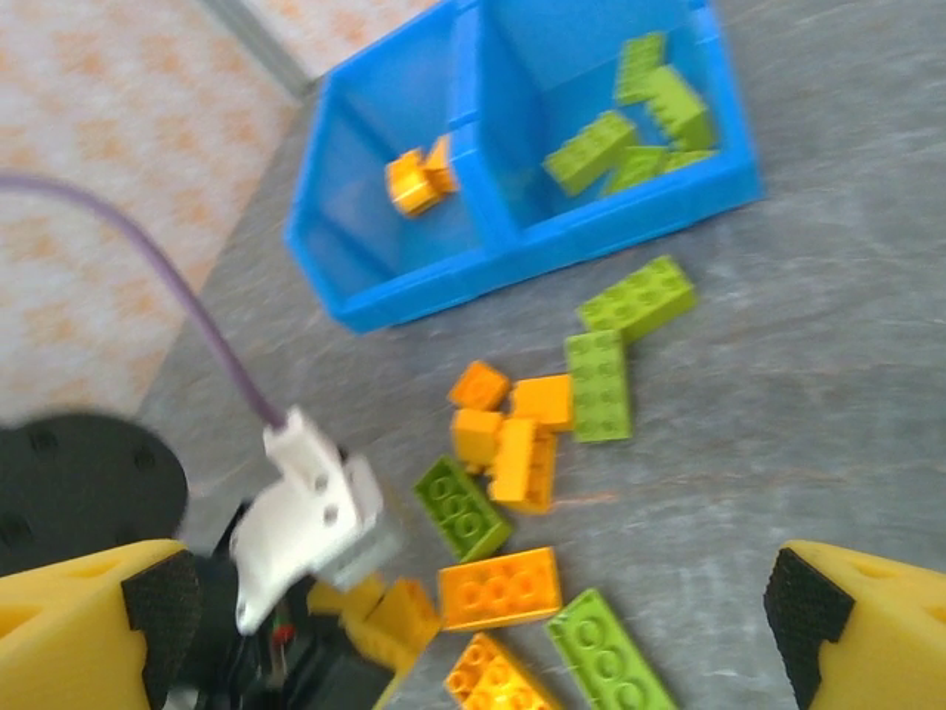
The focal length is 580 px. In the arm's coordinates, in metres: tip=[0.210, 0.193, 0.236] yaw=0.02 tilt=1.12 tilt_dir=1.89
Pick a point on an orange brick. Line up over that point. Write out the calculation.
Orange brick: at (481, 388)
Where the gripper would land: (746, 666)
Gap right in the image ≈ -0.127 m
Gap up in the image ≈ 0.171 m
Image right, in the arm's axes = (cos(yaw), sin(yaw)) = (cos(0.02), sin(0.02)) = (1.000, 0.020)
Image up, in the arm's axes = (-sin(yaw), cos(yaw)) = (-0.020, 1.000)
Move = gap right * image right + gap up * image up = -0.127 * (1.000, 0.020) + 0.171 * (-0.020, 1.000) = (-0.130, 0.168) m
Target = tip + move = (0.210, 0.193) + (-0.130, 0.168) = (0.080, 0.361) m
Distance to move = sqrt((-0.130)^2 + 0.168^2) = 0.212 m
Lined up before the move (within 0.02 m)? 0.212 >= 0.02, so no
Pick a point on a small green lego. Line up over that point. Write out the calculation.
Small green lego: at (593, 354)
Where the gripper would land: (746, 666)
Gap right in the image ≈ -0.043 m
Gap up in the image ≈ 0.163 m
Image right, in the arm's axes = (cos(yaw), sin(yaw)) = (cos(0.02), sin(0.02)) = (1.000, 0.020)
Image up, in the arm's axes = (-sin(yaw), cos(yaw)) = (-0.020, 1.000)
Move = gap right * image right + gap up * image up = -0.043 * (1.000, 0.020) + 0.163 * (-0.020, 1.000) = (-0.046, 0.162) m
Target = tip + move = (0.210, 0.193) + (-0.046, 0.162) = (0.164, 0.355) m
Distance to move = sqrt((-0.046)^2 + 0.162^2) = 0.168 m
Lined up before the move (within 0.02 m)? 0.168 >= 0.02, so no
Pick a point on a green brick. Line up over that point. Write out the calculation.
Green brick: at (615, 676)
Where the gripper would land: (746, 666)
Gap right in the image ≈ -0.057 m
Gap up in the image ≈ -0.003 m
Image right, in the arm's axes = (cos(yaw), sin(yaw)) = (cos(0.02), sin(0.02)) = (1.000, 0.020)
Image up, in the arm's axes = (-sin(yaw), cos(yaw)) = (-0.020, 1.000)
Move = gap right * image right + gap up * image up = -0.057 * (1.000, 0.020) + (-0.003) * (-0.020, 1.000) = (-0.057, -0.004) m
Target = tip + move = (0.210, 0.193) + (-0.057, -0.004) = (0.153, 0.189) m
Distance to move = sqrt((-0.057)^2 + (-0.004)^2) = 0.057 m
Lined up before the move (within 0.02 m)? 0.057 >= 0.02, so no
